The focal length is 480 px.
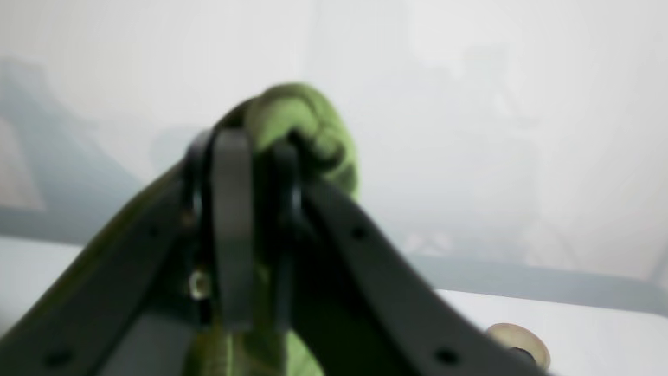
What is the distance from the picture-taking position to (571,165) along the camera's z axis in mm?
637

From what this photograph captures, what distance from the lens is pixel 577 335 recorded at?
2.026 feet

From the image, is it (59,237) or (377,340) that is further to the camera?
(59,237)

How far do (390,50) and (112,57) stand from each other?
0.334 metres

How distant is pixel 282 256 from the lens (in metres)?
0.095

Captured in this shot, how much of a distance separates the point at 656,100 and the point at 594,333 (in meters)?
0.278

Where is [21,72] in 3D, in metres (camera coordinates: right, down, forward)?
(-0.403, -0.150, 0.555)

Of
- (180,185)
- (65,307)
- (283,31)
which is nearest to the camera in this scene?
(65,307)

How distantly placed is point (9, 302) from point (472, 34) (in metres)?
0.633

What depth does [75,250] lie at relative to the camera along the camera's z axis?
0.623 meters

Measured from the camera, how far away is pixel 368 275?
75 mm

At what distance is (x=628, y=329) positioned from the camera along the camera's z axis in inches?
25.07

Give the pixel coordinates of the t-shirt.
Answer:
(304,119)

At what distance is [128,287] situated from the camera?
0.067m

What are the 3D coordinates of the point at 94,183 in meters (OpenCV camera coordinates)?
(-0.349, -0.007, 0.647)

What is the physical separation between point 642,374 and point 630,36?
0.369 metres

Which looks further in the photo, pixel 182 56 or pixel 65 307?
pixel 182 56

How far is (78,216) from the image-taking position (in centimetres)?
67.8
